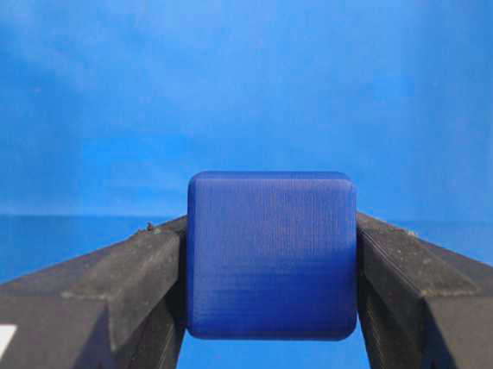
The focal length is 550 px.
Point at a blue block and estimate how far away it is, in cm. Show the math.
Position in the image: (272, 253)
Opposite edges: (186, 256), (356, 256)
Apparent span = 356 − 186 = 170 px
Physical span ≈ 4.2 cm
Depth = focal length × physical span / apparent span = 550 × 4.2 / 170 = 13.6 cm
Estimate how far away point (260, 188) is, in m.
0.139
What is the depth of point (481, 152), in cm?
37.6
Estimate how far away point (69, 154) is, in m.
0.380
